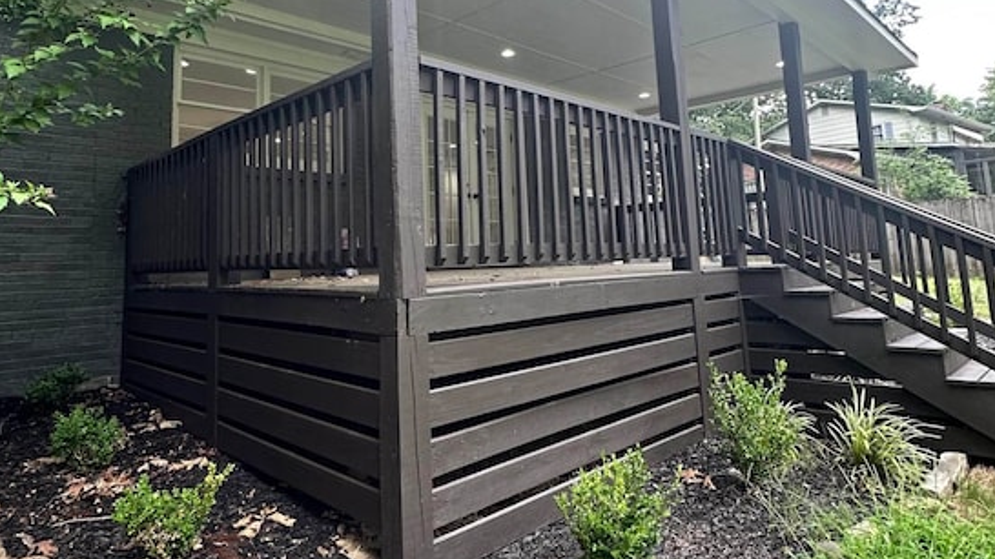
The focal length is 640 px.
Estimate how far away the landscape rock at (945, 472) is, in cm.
347.7
